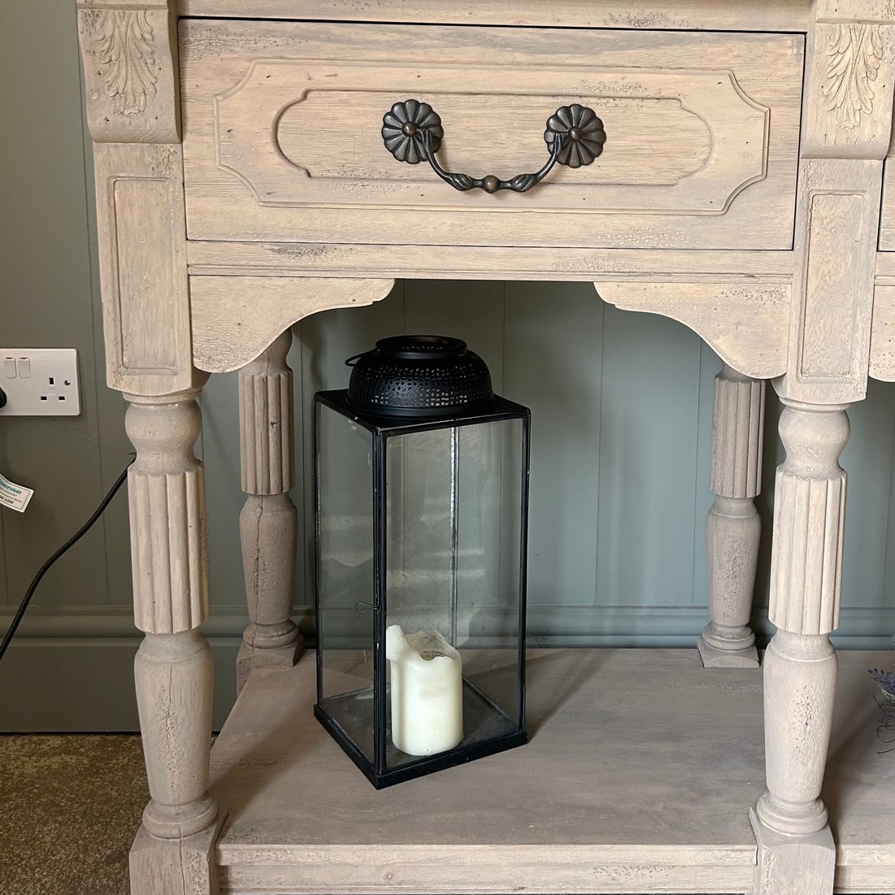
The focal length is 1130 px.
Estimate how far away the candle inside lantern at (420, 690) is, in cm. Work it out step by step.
Opposite edges: (422, 630), (429, 755)
True size ≈ 12.2 cm
Size in the image = √((429 - 422)² + (755 - 630)²) = 125 px
Distance = focal length · true size / size in the image = 1130 · 12.2 / 125 = 110.3 cm
